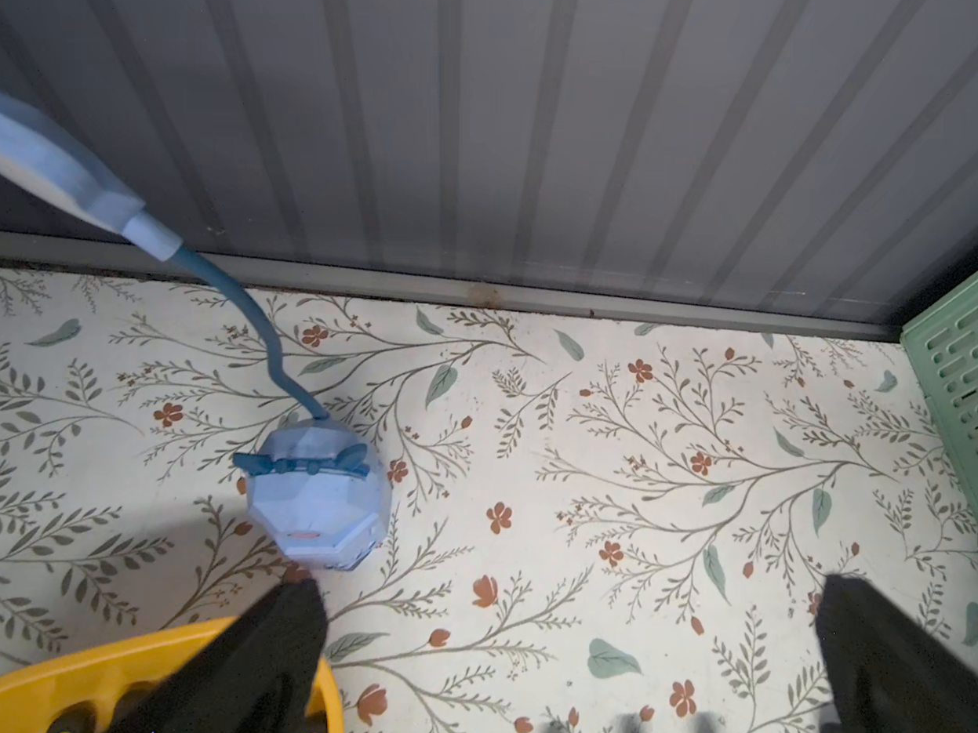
**Question:** Suppose you drive the end effector forward by 5 centimeters. Would you still come up short of the small blue lamp near x=315, y=498?
**Answer:** Yes

**Question:** Could you tell me how far to the left or right the small blue lamp near x=315, y=498 is from the fingers, in cm? Round it. Just the number. Count right as positive.
**Answer:** -11

